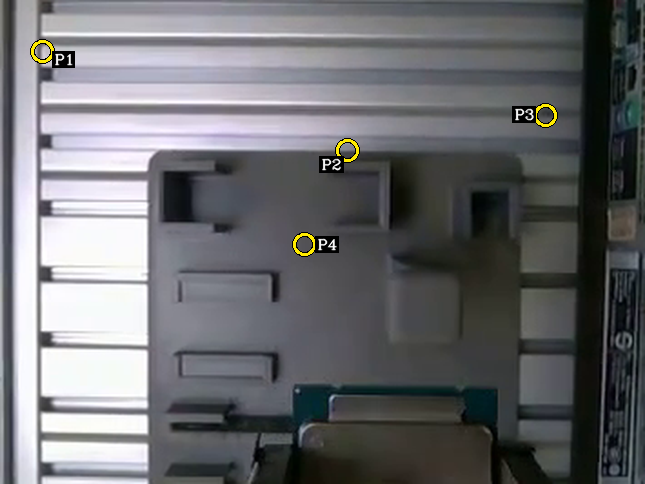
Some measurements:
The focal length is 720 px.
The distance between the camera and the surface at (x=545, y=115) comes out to 16.5in.
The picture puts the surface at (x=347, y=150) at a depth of 16.7in.
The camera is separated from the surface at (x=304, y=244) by 16.5in.
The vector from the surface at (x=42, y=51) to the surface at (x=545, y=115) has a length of 11.9in.
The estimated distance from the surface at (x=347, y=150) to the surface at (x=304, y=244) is 2.4in.
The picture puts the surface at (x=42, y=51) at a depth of 17.0in.
